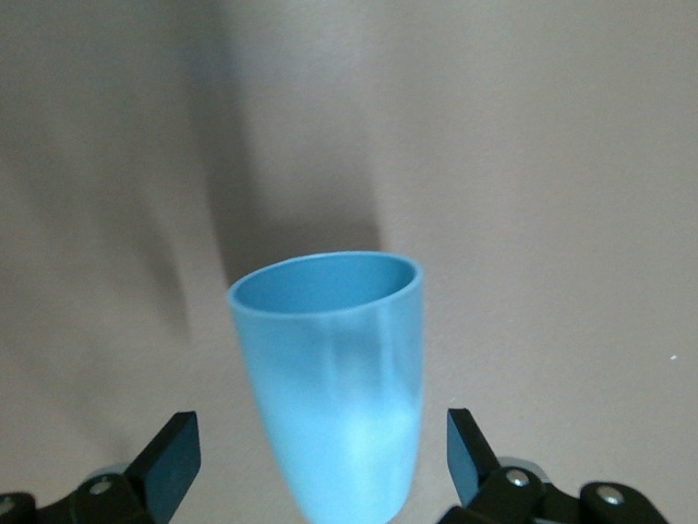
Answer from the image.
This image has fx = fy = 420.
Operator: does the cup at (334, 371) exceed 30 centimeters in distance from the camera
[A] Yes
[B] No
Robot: B
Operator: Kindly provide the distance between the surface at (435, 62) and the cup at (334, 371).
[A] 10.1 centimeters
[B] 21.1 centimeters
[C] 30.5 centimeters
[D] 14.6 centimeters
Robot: D
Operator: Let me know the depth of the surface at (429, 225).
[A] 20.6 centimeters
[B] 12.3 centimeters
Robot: A
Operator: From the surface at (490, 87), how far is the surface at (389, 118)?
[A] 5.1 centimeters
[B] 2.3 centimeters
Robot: A
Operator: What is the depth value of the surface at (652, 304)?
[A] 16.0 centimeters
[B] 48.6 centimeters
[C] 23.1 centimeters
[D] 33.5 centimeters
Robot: C
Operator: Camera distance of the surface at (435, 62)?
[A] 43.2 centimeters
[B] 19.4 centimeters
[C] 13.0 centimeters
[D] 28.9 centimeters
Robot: B
